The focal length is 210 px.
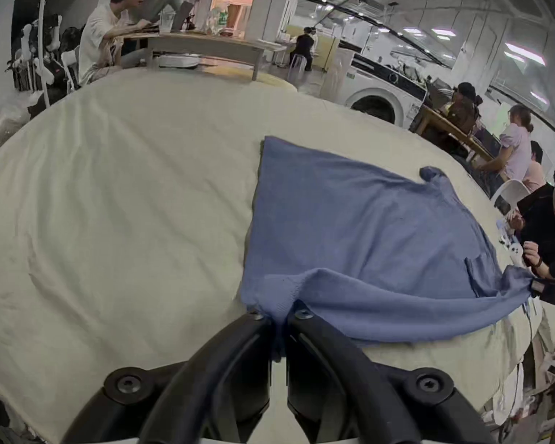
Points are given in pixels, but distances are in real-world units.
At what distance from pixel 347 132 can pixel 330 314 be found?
56.8cm

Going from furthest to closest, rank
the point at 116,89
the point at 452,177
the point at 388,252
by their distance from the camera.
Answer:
the point at 452,177, the point at 116,89, the point at 388,252

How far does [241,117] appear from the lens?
0.455 m

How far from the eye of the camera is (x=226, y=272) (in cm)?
20.8

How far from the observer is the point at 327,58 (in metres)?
5.062

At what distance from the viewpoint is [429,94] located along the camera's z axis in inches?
46.28

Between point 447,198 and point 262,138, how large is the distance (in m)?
0.529

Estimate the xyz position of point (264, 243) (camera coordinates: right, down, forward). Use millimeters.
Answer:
(-15, 25, 240)

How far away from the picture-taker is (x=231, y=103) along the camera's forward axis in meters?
0.504

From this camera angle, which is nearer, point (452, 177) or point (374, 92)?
point (452, 177)

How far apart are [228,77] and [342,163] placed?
719 mm

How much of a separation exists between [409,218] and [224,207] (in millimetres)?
339

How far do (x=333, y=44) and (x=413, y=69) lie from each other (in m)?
5.624

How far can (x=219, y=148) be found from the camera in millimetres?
343

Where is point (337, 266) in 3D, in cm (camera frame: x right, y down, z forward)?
(7.4, 5.5, 24.5)

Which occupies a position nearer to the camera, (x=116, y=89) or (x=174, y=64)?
(x=116, y=89)

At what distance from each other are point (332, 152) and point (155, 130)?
15.11 inches

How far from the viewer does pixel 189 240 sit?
219mm

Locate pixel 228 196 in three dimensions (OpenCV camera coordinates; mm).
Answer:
(-67, -34, 275)

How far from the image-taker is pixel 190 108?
16.95 inches

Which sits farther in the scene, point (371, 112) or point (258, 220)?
point (371, 112)

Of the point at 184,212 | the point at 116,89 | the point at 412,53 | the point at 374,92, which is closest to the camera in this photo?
the point at 184,212

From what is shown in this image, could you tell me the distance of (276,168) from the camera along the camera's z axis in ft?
1.109
